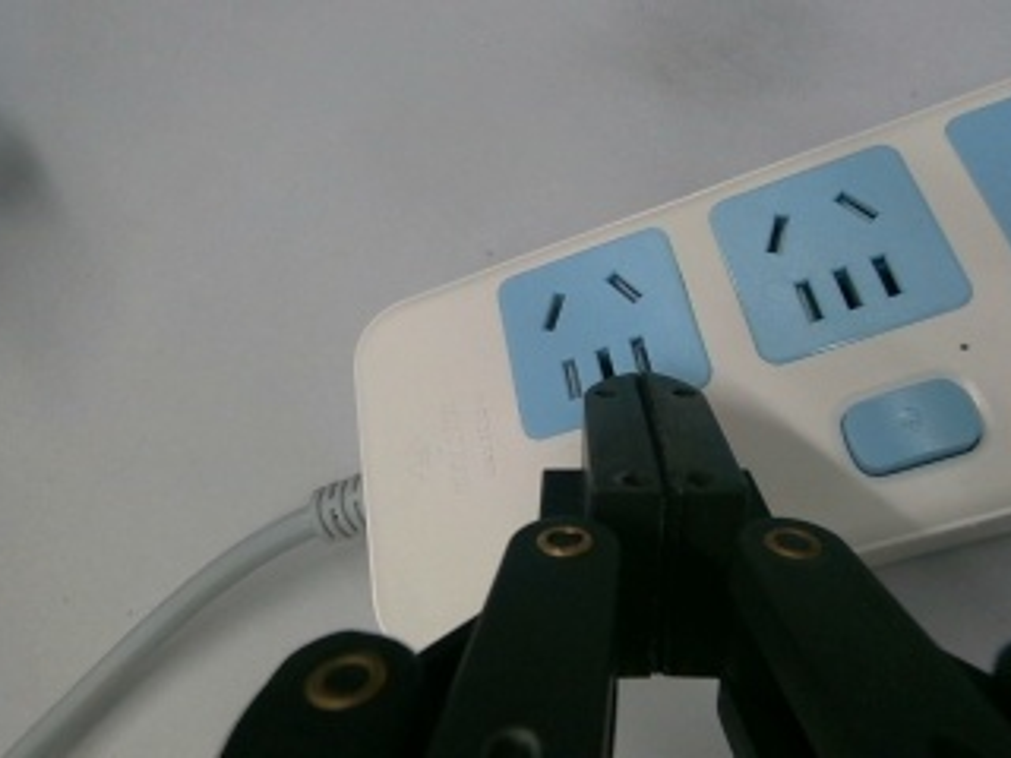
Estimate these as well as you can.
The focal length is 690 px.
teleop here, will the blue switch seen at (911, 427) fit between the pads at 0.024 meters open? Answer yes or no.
yes
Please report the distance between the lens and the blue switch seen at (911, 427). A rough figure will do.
about 10 centimeters
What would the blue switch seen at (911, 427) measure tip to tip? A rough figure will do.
about 2 centimeters
